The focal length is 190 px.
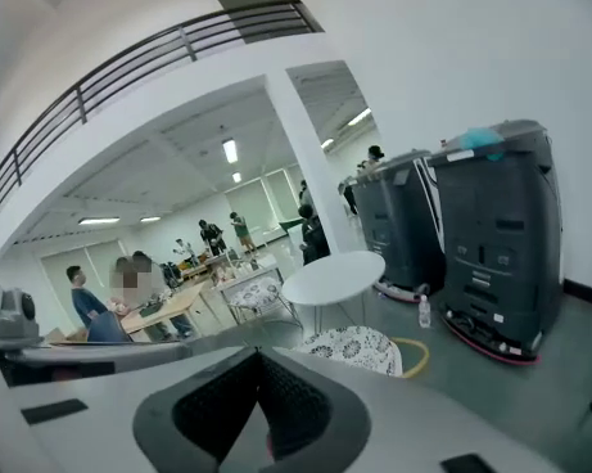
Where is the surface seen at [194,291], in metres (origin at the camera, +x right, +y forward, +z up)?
(-1.298, 2.221, -0.703)

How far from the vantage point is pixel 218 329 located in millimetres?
1958

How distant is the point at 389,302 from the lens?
152.9 centimetres

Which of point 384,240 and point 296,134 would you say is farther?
point 296,134

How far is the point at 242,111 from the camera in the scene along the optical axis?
8.446 feet

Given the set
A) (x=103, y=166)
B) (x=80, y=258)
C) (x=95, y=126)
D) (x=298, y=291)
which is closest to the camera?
(x=298, y=291)

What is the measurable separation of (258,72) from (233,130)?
1.553 metres

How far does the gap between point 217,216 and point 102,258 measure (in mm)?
3673

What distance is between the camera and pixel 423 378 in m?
0.807

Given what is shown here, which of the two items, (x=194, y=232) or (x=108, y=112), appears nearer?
(x=108, y=112)

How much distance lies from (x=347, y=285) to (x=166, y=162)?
11.817ft

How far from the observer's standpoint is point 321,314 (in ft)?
5.631

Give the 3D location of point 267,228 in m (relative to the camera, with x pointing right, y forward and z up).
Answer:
(-0.798, 5.509, 0.245)

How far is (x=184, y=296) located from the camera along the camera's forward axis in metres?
2.147

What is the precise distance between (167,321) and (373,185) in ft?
11.882

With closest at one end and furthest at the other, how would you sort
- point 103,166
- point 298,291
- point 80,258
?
point 298,291 < point 103,166 < point 80,258

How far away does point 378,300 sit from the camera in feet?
5.323

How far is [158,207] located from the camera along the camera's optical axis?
14.934ft

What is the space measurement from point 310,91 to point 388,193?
8.510ft

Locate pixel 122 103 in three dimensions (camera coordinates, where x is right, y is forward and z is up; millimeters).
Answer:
(-1698, 1316, 1447)

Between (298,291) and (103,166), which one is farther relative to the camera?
(103,166)

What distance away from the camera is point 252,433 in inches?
29.20

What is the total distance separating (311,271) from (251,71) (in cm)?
203.1
